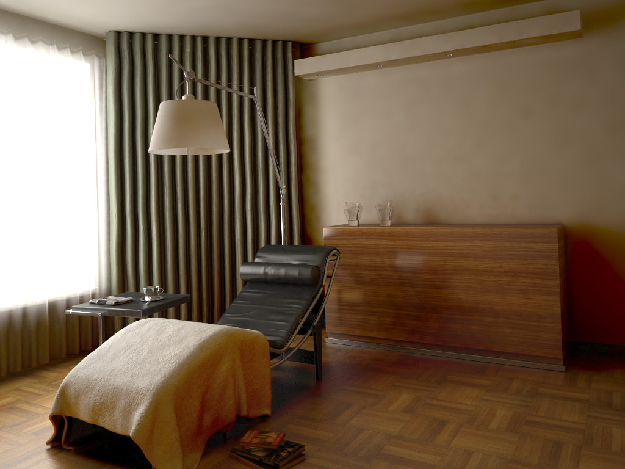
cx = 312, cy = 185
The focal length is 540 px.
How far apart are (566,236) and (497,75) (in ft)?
4.11

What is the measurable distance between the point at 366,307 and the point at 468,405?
1.25 meters

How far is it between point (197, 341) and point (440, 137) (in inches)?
99.3

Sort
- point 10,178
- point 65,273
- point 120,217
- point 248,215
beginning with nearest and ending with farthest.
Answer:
point 10,178 → point 65,273 → point 120,217 → point 248,215

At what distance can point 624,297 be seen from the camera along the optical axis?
3567mm

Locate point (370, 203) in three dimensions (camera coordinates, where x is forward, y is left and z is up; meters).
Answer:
(4.48, -0.48, -0.15)

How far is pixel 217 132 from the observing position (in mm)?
2929

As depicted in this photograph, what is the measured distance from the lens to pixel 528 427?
2593 millimetres

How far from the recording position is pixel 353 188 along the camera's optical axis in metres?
4.56

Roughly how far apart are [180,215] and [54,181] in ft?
3.12

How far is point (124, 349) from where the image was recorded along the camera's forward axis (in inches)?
101

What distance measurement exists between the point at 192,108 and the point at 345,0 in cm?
147

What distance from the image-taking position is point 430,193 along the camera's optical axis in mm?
4223

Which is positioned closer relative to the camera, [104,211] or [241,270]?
[241,270]

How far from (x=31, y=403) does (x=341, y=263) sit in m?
2.20

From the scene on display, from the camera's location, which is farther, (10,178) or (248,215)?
(248,215)

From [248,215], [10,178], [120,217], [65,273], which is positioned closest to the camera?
[10,178]

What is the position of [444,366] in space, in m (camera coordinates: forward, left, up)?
(3.53, -0.86, -1.18)

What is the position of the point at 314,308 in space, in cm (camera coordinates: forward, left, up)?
(474, -2, -107)

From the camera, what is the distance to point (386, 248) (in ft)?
12.9

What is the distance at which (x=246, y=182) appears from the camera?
4.51 metres

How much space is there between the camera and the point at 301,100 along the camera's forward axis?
4.81 metres
